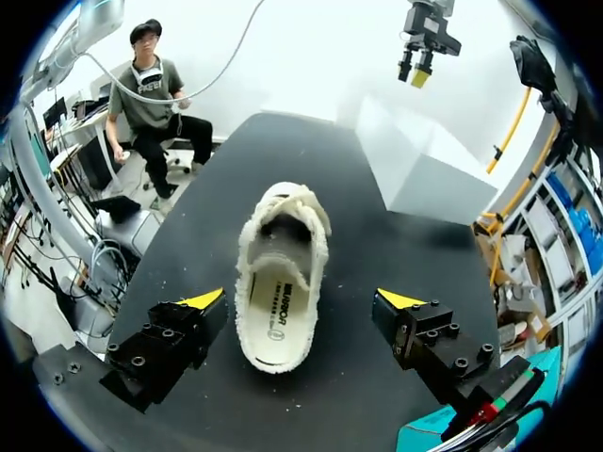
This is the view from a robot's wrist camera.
Of the spot at (170,203) and the pale insole near (275,315), the shallower in depth is the pale insole near (275,315).
distance from the pale insole near (275,315) to the spot at (237,144) is roughly 17 inches
The camera depth at the spot at (335,76) is 43 inches.
